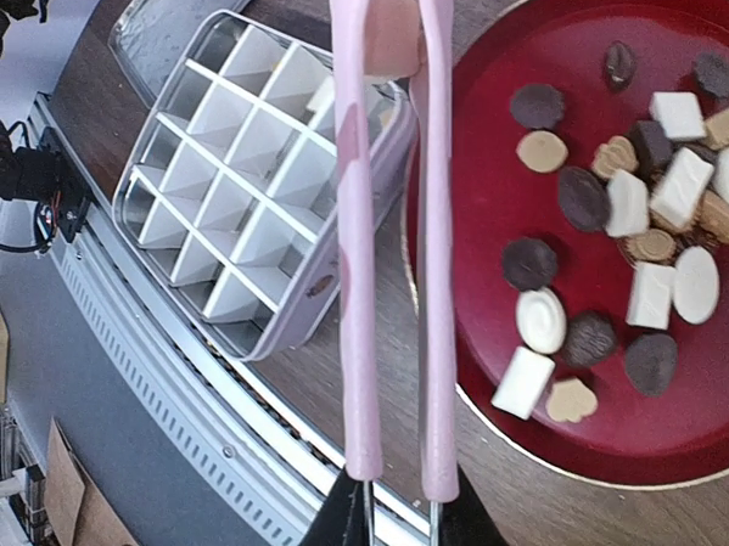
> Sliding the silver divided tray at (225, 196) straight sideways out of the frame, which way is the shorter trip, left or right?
left
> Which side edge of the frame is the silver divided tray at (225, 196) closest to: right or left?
left
